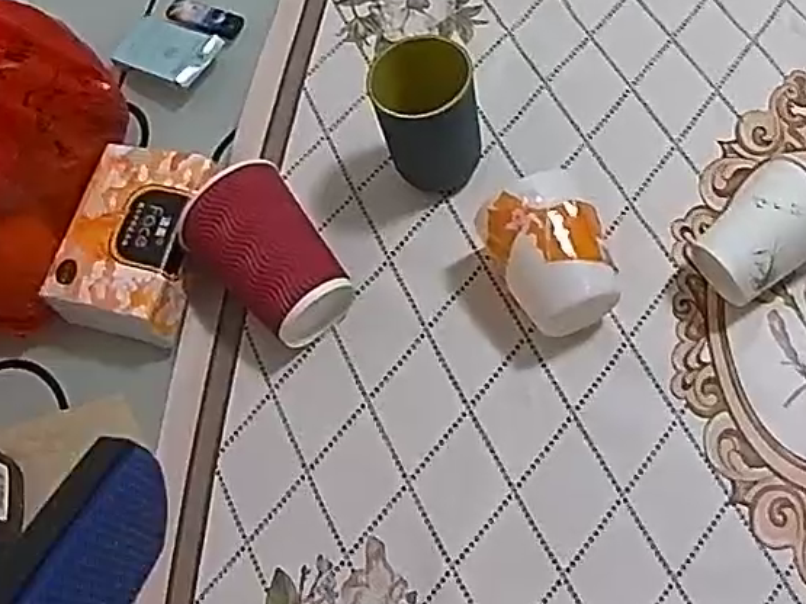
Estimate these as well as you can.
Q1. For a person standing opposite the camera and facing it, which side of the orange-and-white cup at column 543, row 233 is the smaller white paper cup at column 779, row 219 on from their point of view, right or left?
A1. left

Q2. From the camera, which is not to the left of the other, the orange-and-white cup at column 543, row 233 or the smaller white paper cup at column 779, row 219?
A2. the smaller white paper cup

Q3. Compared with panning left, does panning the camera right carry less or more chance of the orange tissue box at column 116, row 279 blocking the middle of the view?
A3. less

